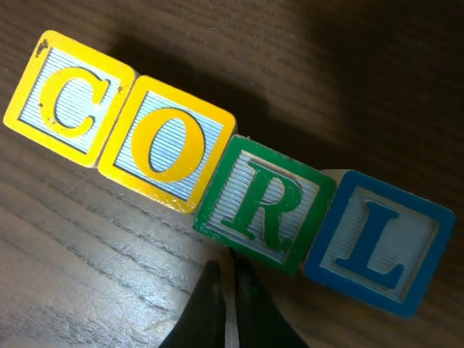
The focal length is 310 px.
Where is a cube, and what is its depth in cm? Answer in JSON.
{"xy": [380, 243], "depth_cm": 7.8}
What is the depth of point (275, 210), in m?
0.080
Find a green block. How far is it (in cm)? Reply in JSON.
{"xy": [268, 196], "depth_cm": 8.1}
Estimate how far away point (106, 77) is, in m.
0.084
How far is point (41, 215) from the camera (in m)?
0.115
